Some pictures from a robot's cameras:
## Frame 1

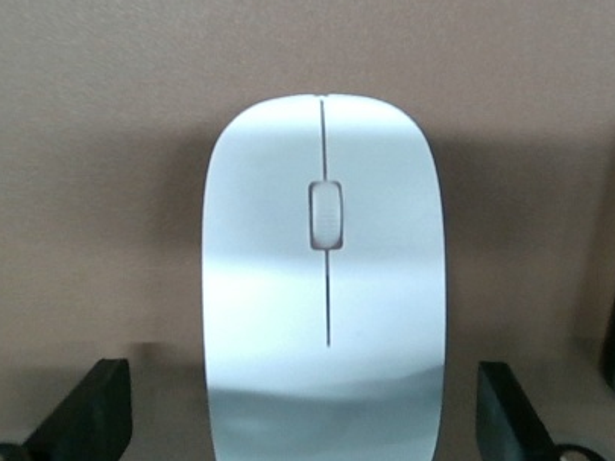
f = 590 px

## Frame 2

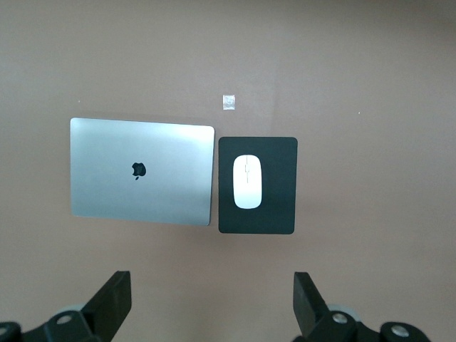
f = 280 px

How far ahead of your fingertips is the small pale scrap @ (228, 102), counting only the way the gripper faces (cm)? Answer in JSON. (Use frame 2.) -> {"result_cm": 41.6}
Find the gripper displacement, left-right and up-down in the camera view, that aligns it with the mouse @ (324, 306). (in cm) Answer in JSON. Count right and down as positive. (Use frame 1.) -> {"right_cm": 0.6, "down_cm": -2.8}
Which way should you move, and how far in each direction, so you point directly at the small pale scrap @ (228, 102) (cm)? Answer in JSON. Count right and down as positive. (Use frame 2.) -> {"right_cm": 0.6, "down_cm": -17.2}
